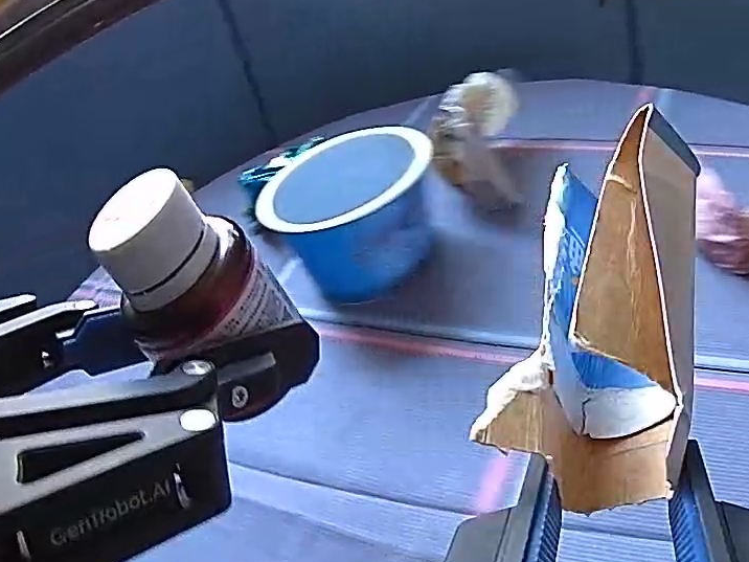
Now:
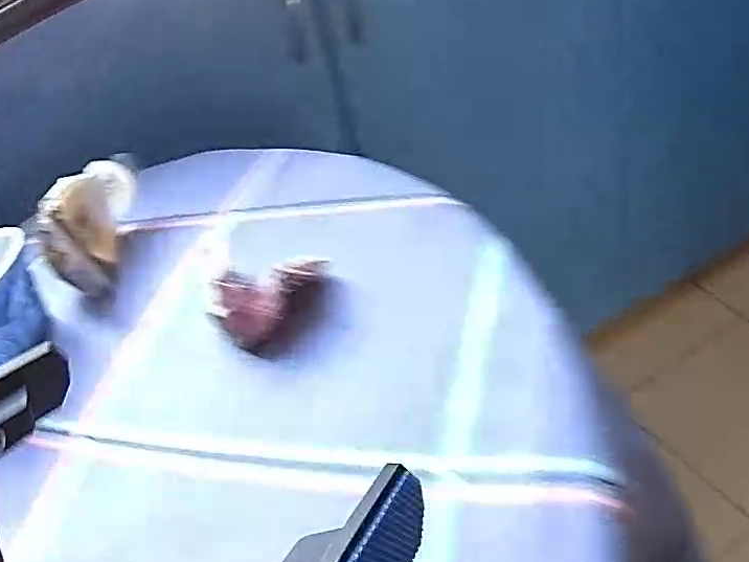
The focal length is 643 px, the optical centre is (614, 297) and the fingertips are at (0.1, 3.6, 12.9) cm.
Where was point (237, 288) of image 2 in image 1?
[748, 218]
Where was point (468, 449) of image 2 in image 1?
out of view
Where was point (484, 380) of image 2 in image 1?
out of view
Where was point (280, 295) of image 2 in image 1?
out of view
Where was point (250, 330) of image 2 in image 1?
out of view
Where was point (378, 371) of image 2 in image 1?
out of view
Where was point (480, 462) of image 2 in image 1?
out of view
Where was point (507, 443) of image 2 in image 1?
out of view
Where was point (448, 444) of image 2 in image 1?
out of view
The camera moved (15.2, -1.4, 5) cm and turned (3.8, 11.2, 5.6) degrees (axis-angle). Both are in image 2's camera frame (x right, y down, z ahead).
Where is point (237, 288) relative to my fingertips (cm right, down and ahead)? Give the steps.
Same point in image 1: (748, 218)
Lens distortion: too large to triangulate
Depth ≈ 22.5 cm
Right of the camera ≈ -15.0 cm
Down from the camera ≈ -0.4 cm
Offset = (right, down, depth) - fingertips = (-15.0, -0.4, 22.5) - (0.1, 3.6, 12.9) = (-15.1, -4.0, 9.6) cm
If I closed now, would that point be between the fingertips? no
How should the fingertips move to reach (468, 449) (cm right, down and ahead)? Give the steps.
Same point in image 1: out of view, so can't triangulate
Depth ≈ 19.2 cm
Right of the camera ≈ -4.6 cm
Down from the camera ≈ 4.7 cm
Offset = (right, down, depth) - fingertips = (-4.6, 4.7, 19.2) - (0.1, 3.6, 12.9) = (-4.7, 1.1, 6.3) cm
If I closed now, would that point be between the fingertips? no
